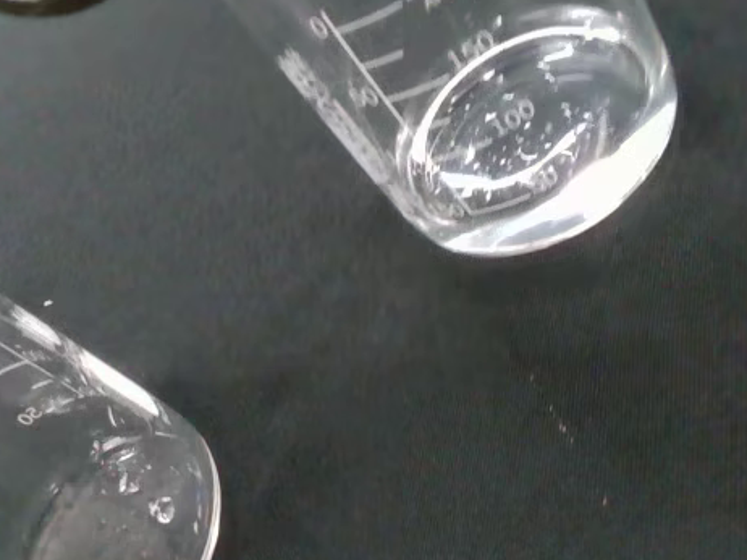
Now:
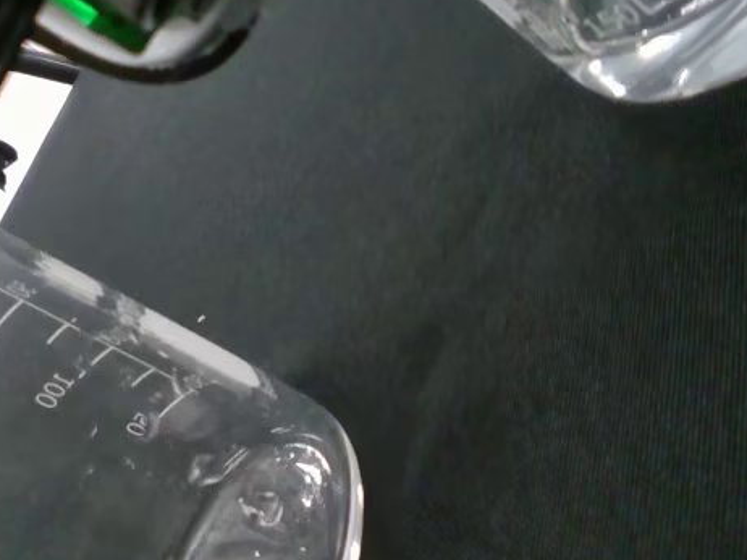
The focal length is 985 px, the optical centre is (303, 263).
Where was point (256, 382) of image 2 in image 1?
[156, 411]
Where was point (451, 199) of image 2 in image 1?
[298, 271]
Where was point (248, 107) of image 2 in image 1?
[90, 100]
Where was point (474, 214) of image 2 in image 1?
[317, 290]
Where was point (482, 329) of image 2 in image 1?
[320, 386]
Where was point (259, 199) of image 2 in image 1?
[108, 203]
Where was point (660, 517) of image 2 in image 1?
[436, 546]
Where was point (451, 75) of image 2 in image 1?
[300, 157]
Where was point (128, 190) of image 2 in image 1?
out of view
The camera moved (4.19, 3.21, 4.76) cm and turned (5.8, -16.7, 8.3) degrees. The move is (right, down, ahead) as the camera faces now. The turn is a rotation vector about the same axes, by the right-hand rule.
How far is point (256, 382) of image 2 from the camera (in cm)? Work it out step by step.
Match in image 1: (156, 411)
Lens distortion: small
Without the rotation = (156, 411) rotated by (-5.8, 16.7, -8.3) degrees = (475, 515)
Parallax in x = 475 - 256 = 219 px
Pixels from centre = 475 - 303 = 172 px
Depth = (focal length * move right - pixels from centre * move ahead) / parallax = (985 * 4.19 - 172 * 4.76) / 219 = (4127.15 - 818.72) / 219 = 3308.43 / 219 = 15.1 cm
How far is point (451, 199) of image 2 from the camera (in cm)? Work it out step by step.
Match in image 1: (298, 271)
Lens distortion: small
Without the rotation = (298, 271) rotated by (-5.8, 16.7, -8.3) degrees = (602, 353)
Parallax in y = 353 - 199 = 154 px
Pixels from centre = 353 - 263 = 90 px
Depth = (focal length * move down - pixels from centre * move ahead) / parallax = (985 * 3.21 - 90 * 4.76) / 154 = (3161.85 - 428.4) / 154 = 2733.45 / 154 = 17.7 cm
